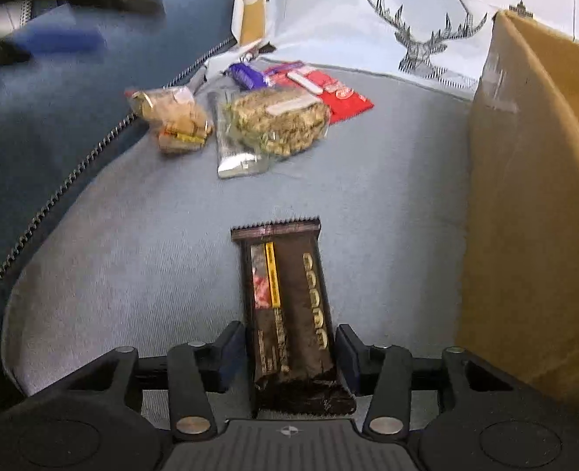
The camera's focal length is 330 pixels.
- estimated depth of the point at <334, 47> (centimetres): 42.0
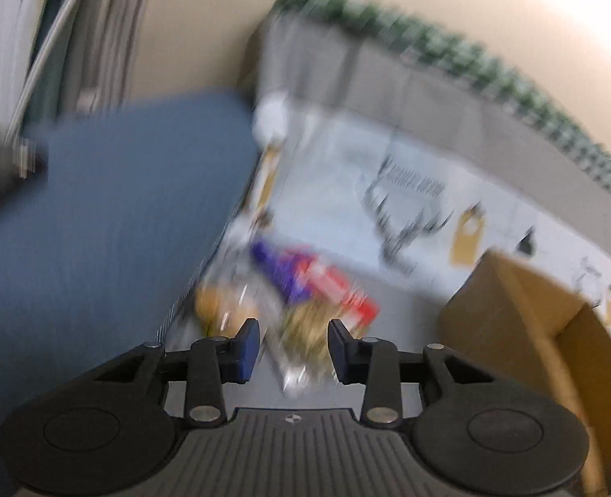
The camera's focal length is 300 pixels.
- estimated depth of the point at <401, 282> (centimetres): 44.8
